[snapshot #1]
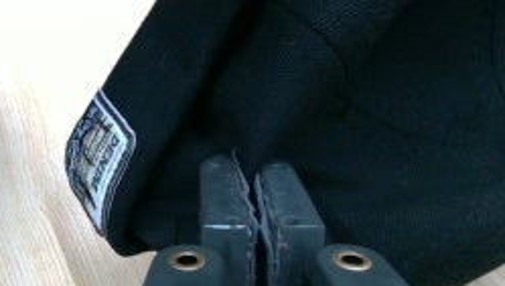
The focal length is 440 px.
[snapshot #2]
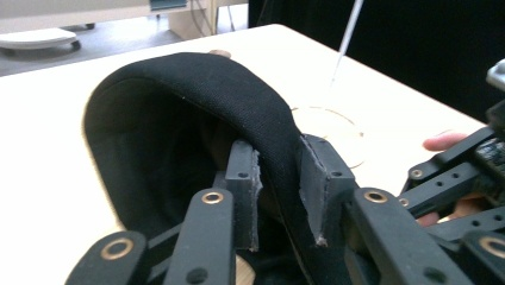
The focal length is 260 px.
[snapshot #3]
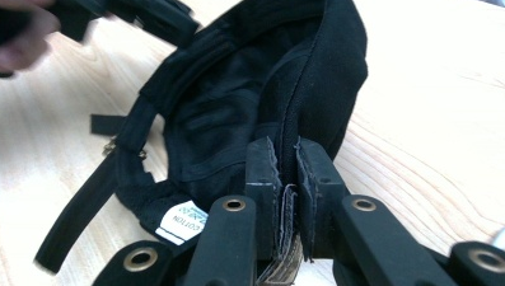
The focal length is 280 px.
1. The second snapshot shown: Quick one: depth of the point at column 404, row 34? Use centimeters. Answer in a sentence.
Seen from the camera, the point at column 404, row 34 lies at a depth of 87.2 cm.
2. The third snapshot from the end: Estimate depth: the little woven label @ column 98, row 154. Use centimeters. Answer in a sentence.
Relative to the camera, the little woven label @ column 98, row 154 sits at a depth of 9.8 cm.
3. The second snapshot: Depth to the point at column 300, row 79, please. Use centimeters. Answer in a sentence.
The point at column 300, row 79 has a depth from the camera of 47.9 cm.
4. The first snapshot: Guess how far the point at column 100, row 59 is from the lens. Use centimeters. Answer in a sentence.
The distance from the camera to the point at column 100, row 59 comes out to 25.1 cm.
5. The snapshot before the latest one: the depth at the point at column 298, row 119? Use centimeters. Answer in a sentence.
In camera coordinates, the point at column 298, row 119 has a depth of 38.8 cm.
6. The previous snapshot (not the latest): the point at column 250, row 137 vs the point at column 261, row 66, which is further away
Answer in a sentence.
Of the pair the point at column 250, row 137 and the point at column 261, row 66, the one farther out is the point at column 261, row 66.
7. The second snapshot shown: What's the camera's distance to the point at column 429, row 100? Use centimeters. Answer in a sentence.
The distance between the lens and the point at column 429, row 100 is 47.9 cm.
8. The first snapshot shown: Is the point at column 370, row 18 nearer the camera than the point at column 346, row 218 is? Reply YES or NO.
YES.
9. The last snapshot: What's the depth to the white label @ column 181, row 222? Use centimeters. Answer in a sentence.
The estimated depth of the white label @ column 181, row 222 from the camera is 16.8 cm.
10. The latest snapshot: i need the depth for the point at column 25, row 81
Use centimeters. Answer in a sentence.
The picture puts the point at column 25, row 81 at a depth of 28.6 cm.
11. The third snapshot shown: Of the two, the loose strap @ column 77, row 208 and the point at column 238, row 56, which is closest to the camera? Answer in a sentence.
Between the loose strap @ column 77, row 208 and the point at column 238, row 56, the one that comes first in depth is the loose strap @ column 77, row 208.
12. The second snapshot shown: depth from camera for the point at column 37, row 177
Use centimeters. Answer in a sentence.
The point at column 37, row 177 sits 26.6 cm from the camera.
